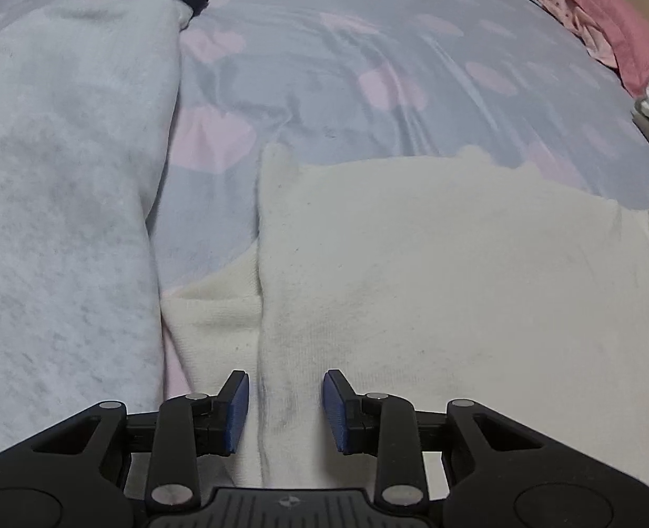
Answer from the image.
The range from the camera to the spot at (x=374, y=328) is 0.18 m.
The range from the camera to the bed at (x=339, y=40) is 0.36 m.
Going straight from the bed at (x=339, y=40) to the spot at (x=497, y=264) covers 0.28 m.
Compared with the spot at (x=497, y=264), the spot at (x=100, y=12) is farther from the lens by 0.07 m.
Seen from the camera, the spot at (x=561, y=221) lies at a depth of 0.26 m.
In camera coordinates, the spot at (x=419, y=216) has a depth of 0.22 m.
